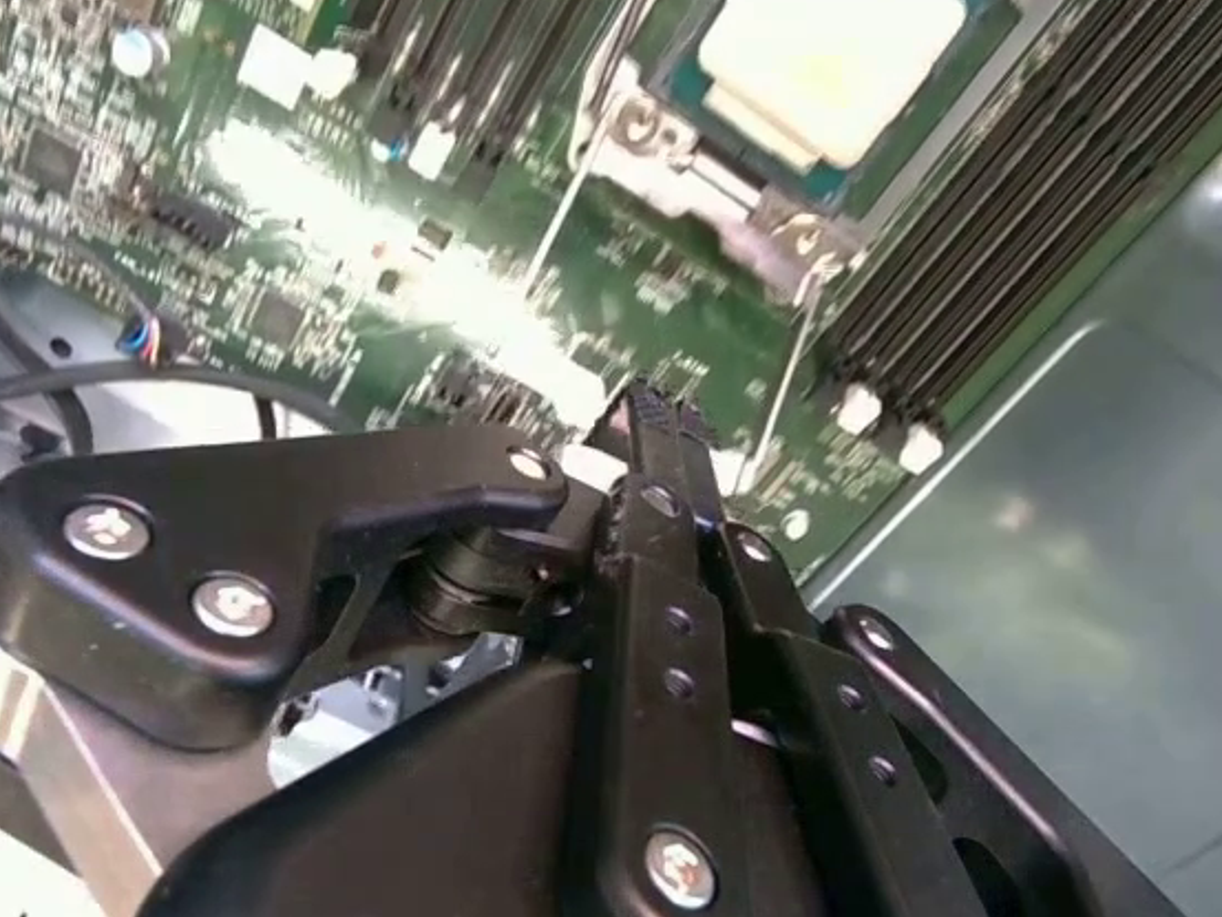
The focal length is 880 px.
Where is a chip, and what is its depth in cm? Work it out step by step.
Location: (51, 164)
Opposite edges: (25, 149), (77, 172)
Span in the image = sqrt((77 - 25)^2 + (172 - 149)^2) = 57 px
Physical span ≈ 1.2 cm
Distance from the camera = focal length * physical span / span in the image = 880 * 1.2 / 57 = 18.5 cm
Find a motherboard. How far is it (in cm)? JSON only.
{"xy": [420, 193], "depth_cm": 20.0}
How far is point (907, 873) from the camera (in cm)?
7.2
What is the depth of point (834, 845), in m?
0.078
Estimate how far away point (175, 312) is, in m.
0.216
